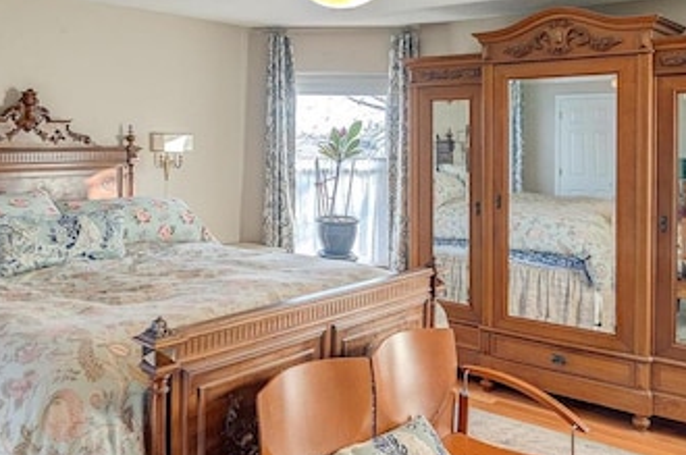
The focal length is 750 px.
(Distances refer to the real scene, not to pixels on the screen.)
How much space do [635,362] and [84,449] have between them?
3352 mm

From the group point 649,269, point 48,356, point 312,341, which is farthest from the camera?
point 649,269

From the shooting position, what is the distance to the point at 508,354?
4.81 m

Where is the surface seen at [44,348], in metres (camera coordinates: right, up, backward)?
(-0.90, -0.36, -2.18)

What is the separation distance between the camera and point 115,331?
2361 millimetres

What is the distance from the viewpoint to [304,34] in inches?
233

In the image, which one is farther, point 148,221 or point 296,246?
point 296,246

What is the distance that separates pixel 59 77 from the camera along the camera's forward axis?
180 inches

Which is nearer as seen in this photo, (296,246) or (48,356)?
(48,356)

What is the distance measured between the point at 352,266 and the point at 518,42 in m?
1.85

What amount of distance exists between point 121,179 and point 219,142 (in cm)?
102

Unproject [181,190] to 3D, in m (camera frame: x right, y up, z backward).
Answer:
(-1.18, 0.27, -5.44)

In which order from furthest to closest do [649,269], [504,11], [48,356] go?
[504,11]
[649,269]
[48,356]

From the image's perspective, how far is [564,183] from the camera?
4583 millimetres

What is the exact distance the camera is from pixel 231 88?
5.78 metres

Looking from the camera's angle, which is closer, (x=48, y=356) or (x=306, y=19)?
(x=48, y=356)

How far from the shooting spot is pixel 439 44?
5.72 metres

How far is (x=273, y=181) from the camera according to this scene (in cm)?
582

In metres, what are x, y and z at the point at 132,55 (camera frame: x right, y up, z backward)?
(-1.41, 1.15, -5.02)

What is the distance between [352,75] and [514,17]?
1.26 m

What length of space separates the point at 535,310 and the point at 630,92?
133 cm

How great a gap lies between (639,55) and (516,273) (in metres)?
1.38

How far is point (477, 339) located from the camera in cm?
494
